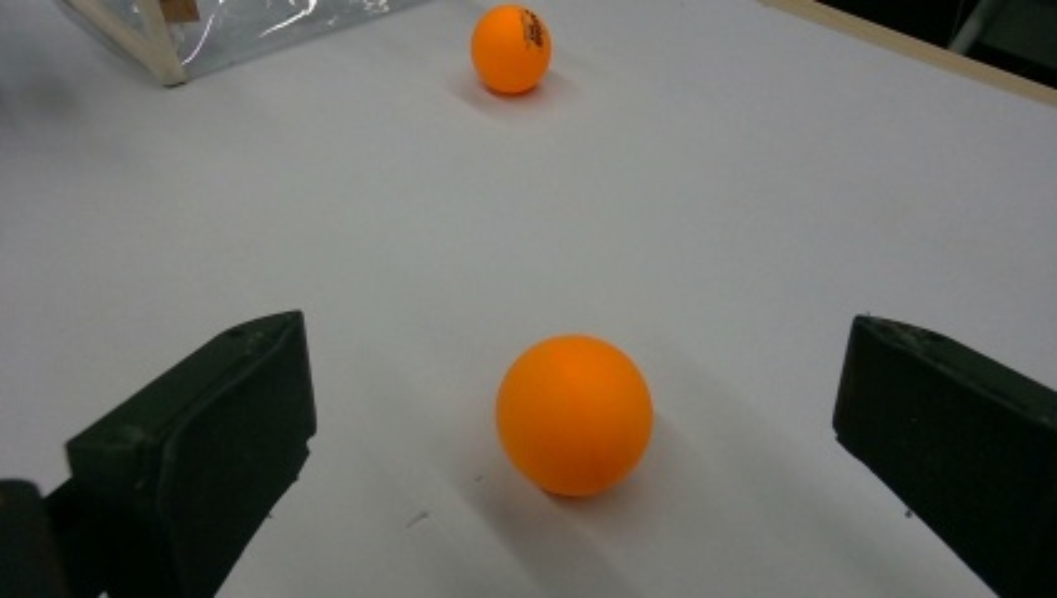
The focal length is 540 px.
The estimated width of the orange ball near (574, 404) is 3.8 cm.
